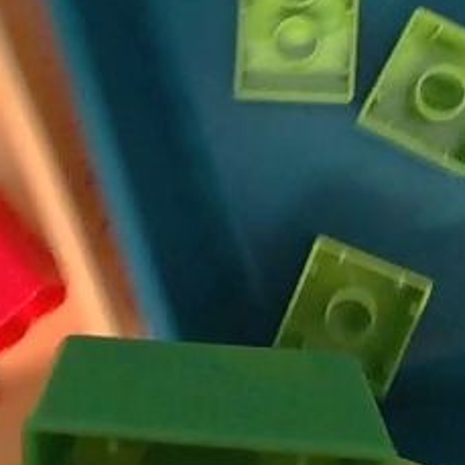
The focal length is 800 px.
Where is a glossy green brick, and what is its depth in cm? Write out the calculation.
Location: (356, 303)
Edges: (295, 290), (409, 340)
Span in the image = sqrt((409 - 295)^2 + (340 - 290)^2) = 124 px
Physical span: about 3.1 cm
Distance = focal length * physical span / span in the image = 800 * 3.1 / 124 = 20.0 cm
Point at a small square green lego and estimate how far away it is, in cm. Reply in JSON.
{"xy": [447, 88], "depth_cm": 20.1}
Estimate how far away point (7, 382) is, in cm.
24.1
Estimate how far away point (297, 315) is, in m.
0.210
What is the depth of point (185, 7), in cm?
22.9
